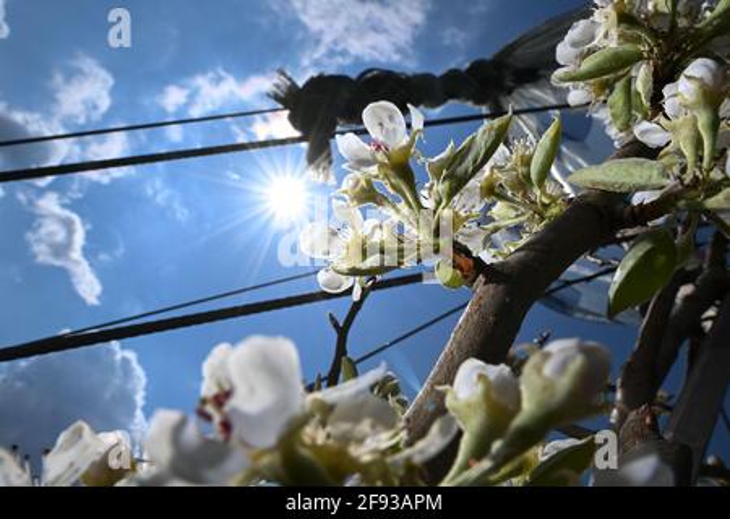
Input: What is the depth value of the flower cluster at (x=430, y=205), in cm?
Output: 27 centimetres
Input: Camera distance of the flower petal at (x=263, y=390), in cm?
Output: 17 centimetres
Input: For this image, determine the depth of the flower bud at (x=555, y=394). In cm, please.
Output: 18 centimetres
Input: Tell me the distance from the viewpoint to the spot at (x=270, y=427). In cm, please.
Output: 17 centimetres
